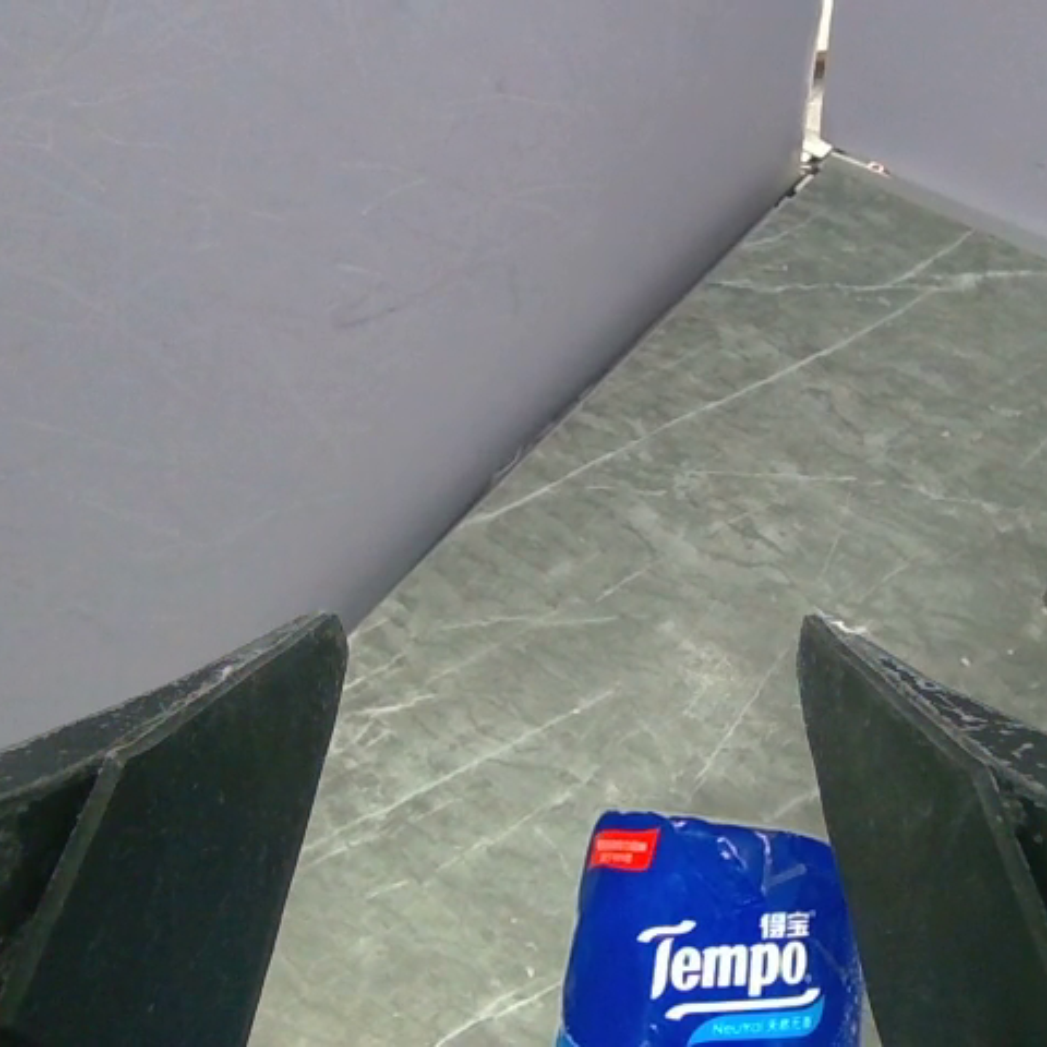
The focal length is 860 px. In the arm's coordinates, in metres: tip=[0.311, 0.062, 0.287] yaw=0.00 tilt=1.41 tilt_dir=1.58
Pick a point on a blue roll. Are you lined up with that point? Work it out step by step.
Blue roll: at (714, 928)
Where the gripper would land, going straight down: (645, 837)
Error right in the picture ≈ 0.022 m
Error up in the picture ≈ -0.029 m
Picture right, in the arm's axes = (cos(yaw), sin(yaw)) = (cos(0.00), sin(0.00)) = (1.000, 0.000)
Picture up, in the arm's axes = (-sin(yaw), cos(yaw)) = (0.000, 1.000)
Move = error right * picture right + error up * picture up = 0.022 * (1.000, 0.000) + (-0.029) * (0.000, 1.000) = (0.022, -0.029) m
Goal = tip + move = (0.311, 0.062) + (0.022, -0.029) = (0.333, 0.033) m
Distance to move = sqrt(0.022^2 + (-0.029)^2) = 0.036 m
Lined up (within 0.02 m)? 0.036 >= 0.02, so no
